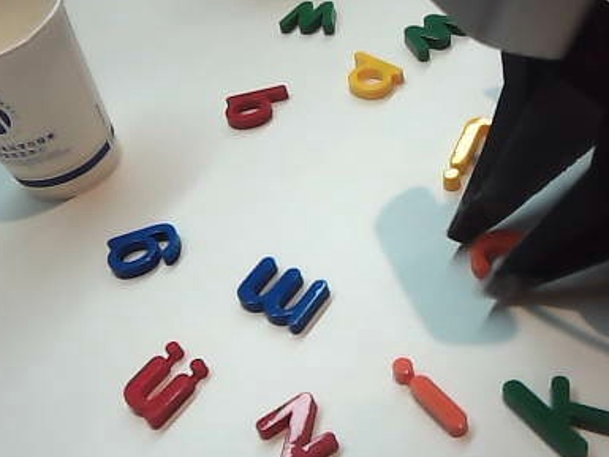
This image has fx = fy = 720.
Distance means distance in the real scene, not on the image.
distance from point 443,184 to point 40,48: 175 mm
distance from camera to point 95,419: 262 mm
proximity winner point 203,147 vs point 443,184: point 443,184
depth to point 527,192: 259 mm
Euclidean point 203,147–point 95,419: 147 mm
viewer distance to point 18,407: 274 mm
